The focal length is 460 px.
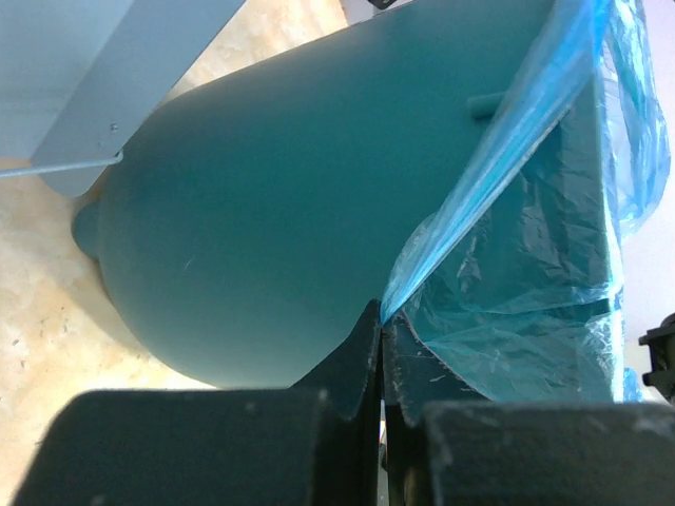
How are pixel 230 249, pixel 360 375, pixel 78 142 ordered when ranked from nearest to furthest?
pixel 360 375, pixel 230 249, pixel 78 142

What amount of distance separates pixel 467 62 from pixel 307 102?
0.216ft

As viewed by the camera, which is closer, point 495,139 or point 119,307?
point 495,139

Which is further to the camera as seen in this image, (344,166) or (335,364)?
(344,166)

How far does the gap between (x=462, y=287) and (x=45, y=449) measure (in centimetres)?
12.8

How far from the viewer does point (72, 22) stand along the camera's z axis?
0.180 metres

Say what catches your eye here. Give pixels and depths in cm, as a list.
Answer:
- trash bag (551, 263): 13.9 cm

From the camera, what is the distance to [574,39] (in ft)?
0.413

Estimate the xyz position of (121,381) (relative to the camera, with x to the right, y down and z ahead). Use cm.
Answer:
(-13.5, 8.1, 30.2)

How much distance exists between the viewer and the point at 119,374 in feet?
0.977

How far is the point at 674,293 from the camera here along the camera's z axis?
0.717 metres

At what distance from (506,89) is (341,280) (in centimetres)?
8.6

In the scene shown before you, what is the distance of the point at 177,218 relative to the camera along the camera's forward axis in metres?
0.216

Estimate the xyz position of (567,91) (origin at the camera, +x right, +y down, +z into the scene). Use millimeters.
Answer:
(69, -49, 130)

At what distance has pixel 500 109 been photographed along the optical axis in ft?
0.440

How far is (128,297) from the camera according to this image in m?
0.261

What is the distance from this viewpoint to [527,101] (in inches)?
5.09

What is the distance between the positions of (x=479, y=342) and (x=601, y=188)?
6.1cm
